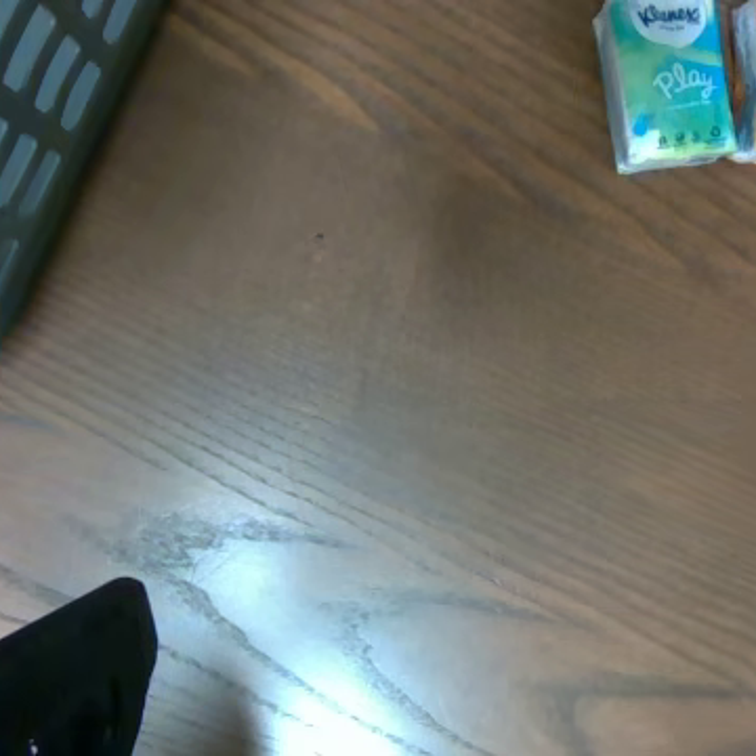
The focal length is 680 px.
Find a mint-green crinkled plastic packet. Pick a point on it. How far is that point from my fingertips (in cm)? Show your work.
Where the fingertips would meet: at (471, 621), depth ≈ 9.5 cm
Mint-green crinkled plastic packet: at (666, 91), depth ≈ 29.9 cm
Ahead = object depth − fingertip depth = 29.9 − 9.5 = 20.4 cm
Right of the fingertips ≈ 8.4 cm
Down from the fingertips ≈ -16.1 cm
Straight-line distance = √(ahead² + right² + down²) = √(20.4² + 8.4² + (-16.1)²) = 27.3 cm
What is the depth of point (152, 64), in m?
0.30
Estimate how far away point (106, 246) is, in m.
0.30
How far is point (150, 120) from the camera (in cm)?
30.5
